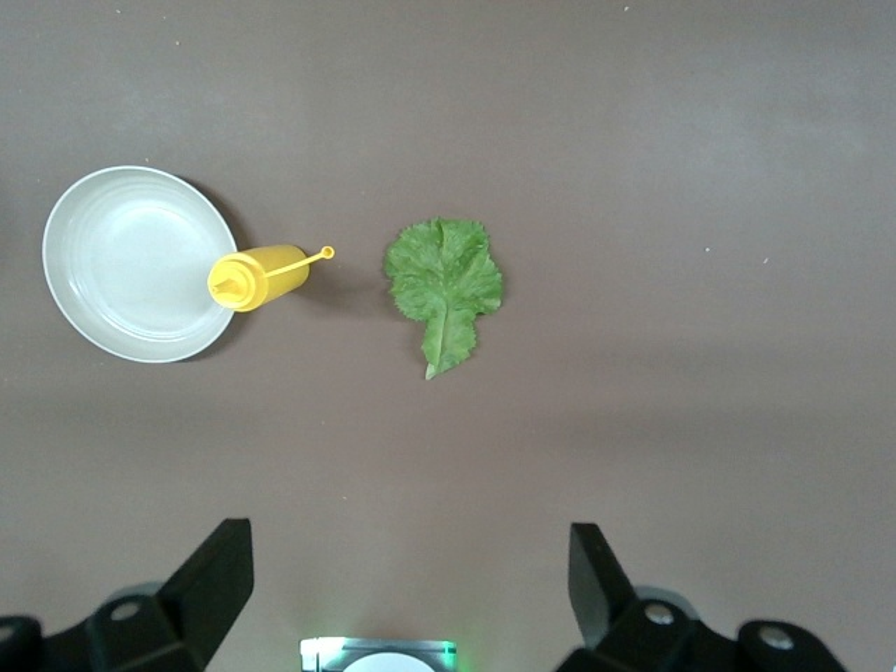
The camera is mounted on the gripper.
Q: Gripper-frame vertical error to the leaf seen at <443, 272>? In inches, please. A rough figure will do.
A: 3 inches up.
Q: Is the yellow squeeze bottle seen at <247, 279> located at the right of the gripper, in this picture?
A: No.
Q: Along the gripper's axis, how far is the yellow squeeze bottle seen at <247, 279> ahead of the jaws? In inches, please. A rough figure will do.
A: 11 inches.
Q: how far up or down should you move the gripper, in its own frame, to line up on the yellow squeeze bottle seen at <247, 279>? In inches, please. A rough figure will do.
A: 3 inches up.
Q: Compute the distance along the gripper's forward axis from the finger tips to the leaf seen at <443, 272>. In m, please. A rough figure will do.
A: 0.40 metres.
